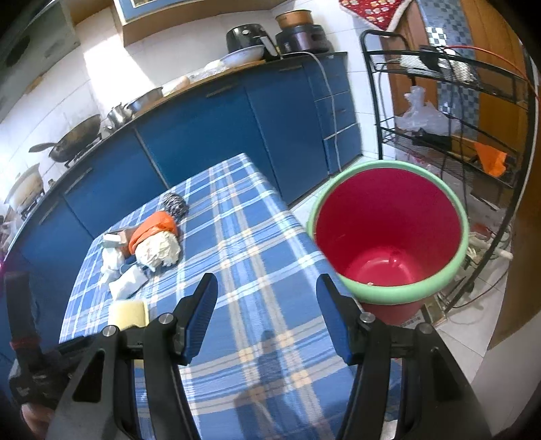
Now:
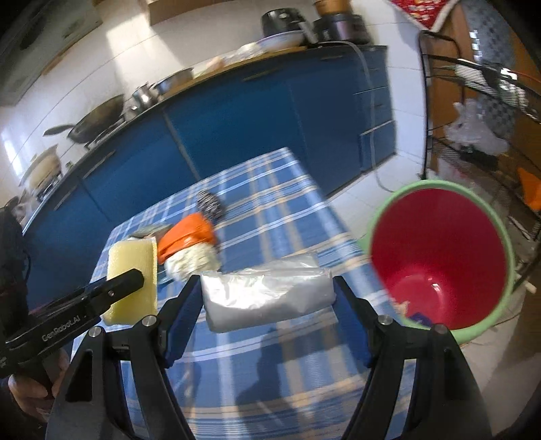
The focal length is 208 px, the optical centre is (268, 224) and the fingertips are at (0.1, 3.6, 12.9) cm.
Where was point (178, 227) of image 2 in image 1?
[145, 222]
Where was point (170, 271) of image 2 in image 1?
[138, 256]
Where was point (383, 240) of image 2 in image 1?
[337, 224]
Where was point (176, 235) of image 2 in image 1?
[144, 228]
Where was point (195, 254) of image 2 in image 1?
[158, 239]
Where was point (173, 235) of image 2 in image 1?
[141, 228]
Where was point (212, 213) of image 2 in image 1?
[176, 210]
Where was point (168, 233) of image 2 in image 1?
[138, 228]
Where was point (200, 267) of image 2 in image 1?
[162, 250]
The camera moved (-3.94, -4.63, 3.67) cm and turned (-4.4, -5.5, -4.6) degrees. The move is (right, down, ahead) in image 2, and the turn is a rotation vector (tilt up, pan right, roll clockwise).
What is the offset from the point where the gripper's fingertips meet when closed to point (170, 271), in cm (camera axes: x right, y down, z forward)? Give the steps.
Match in image 1: (138, 256)
Lens distortion: large, but it has little effect on this depth
With the camera's turn undone = (138, 256) rotated by (4.4, 5.5, 4.6) degrees = (164, 229)
Parallax in y = 229 - 271 = -42 px
Pixels from centre = 229 - 224 = 5 px
Depth = (focal length * move down - pixels from centre * move ahead) / parallax = (208 * (-4.63) - 5 * 3.67) / (-42) = (-963.04 - 18.35) / (-42) = -981.39 / (-42) = 23.4 cm
Right of the camera ~ -12.2 cm
Down from the camera ~ 5.9 cm
From the fingertips = (right, down, depth) - fingertips = (-12.2, 5.9, 23.4) - (0.1, 3.6, 12.9) = (-12.3, 2.3, 10.5) cm
Between the fingers? no
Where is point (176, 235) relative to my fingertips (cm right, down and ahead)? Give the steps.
Match in image 1: (144, 228)
Lens distortion: large, but it has little effect on this depth
With the camera's turn undone = (144, 228) rotated by (4.4, 5.5, 4.6) degrees = (170, 203)
Parallax in y = 203 - 235 = -32 px
Pixels from centre = 203 - 224 = -21 px
Depth = (focal length * move down - pixels from centre * move ahead) / parallax = (208 * (-4.63) - (-21) * 3.67) / (-32) = (-963.04 - (-77.07)) / (-32) = -885.97 / (-32) = 27.7 cm
Right of the camera ~ -13.1 cm
Down from the camera ~ 1.6 cm
From the fingertips = (right, down, depth) - fingertips = (-13.1, 1.6, 27.7) - (0.1, 3.6, 12.9) = (-13.2, -2.0, 14.8) cm
Between the fingers? no
